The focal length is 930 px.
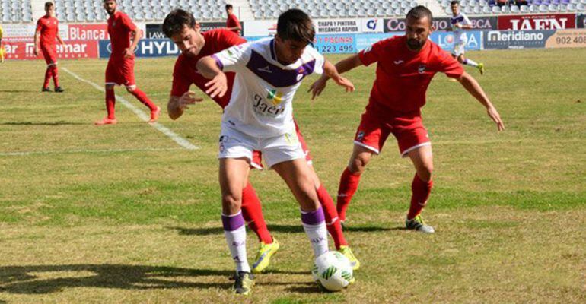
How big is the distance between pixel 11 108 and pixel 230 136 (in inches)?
604

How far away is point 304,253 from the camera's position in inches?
300

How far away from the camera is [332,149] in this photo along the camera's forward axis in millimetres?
13680

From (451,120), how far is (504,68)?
1564 centimetres

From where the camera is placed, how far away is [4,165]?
12.5 meters

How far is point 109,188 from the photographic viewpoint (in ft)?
35.0

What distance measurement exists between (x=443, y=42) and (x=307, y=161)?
42653 millimetres

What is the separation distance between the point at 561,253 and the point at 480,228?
44.5 inches

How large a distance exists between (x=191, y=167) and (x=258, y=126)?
5.72 m

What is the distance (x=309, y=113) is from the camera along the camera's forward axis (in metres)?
18.6

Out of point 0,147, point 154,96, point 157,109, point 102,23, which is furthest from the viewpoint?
point 102,23

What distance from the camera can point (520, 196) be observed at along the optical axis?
988 cm

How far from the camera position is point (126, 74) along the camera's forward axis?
17141mm

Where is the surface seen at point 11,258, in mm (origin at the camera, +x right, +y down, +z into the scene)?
(-2276, 859, 7527)

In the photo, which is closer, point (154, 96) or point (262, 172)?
point (262, 172)

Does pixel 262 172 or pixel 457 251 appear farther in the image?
pixel 262 172

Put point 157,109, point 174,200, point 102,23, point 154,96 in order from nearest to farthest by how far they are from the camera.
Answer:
point 174,200 → point 157,109 → point 154,96 → point 102,23

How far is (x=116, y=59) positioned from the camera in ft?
56.1

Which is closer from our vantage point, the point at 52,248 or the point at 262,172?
the point at 52,248

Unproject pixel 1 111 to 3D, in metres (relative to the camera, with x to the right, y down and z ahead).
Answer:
(-6.28, -0.88, 20.06)

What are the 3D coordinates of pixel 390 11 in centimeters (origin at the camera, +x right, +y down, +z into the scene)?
(603, -878, 5781)

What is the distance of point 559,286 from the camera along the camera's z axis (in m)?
6.45

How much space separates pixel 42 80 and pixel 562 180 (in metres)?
21.9
